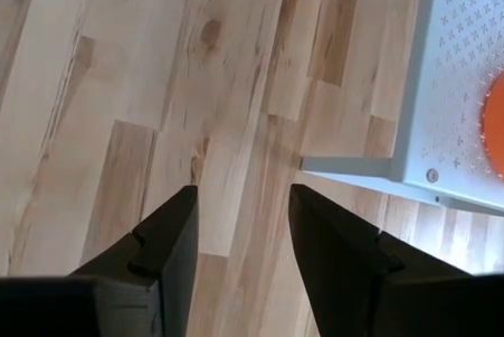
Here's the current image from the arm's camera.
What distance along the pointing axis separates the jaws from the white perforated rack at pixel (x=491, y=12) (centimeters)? Roughly 19 centimeters.
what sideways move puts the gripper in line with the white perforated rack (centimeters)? Right by 20 centimeters.
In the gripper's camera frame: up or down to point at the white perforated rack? Up.
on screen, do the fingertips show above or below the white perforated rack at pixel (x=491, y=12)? Below.
